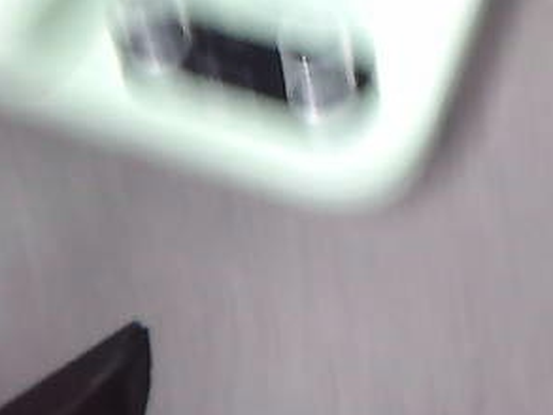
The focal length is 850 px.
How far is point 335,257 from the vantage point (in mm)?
417

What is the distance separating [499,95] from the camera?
42.9cm

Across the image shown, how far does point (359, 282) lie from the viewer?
41.0 centimetres

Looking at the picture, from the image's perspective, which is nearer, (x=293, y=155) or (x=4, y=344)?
(x=293, y=155)

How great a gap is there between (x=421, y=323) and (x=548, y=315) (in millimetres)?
58

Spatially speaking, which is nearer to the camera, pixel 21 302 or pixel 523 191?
pixel 523 191

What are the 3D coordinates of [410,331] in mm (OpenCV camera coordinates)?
(62, 57, 396)

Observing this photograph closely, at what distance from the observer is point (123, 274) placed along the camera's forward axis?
0.437 m

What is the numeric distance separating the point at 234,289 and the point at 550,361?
0.497ft

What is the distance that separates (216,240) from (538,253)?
0.520ft

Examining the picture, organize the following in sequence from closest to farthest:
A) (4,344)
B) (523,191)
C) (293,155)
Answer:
(293,155)
(523,191)
(4,344)

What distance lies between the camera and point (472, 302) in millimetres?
394

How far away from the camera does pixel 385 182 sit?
0.425 metres

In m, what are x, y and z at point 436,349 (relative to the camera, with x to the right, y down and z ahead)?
(0.073, 0.065, 0.390)

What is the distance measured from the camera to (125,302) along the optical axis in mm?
432

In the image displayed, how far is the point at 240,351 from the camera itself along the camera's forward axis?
0.409 meters

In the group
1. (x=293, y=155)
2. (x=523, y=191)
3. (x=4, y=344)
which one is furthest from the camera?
(x=4, y=344)

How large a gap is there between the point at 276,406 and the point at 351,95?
0.146m

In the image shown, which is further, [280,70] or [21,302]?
[21,302]

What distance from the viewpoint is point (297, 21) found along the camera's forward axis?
0.405 meters

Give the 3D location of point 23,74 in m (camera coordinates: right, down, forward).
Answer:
(-0.124, -0.066, 0.430)

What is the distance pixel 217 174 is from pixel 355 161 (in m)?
0.097
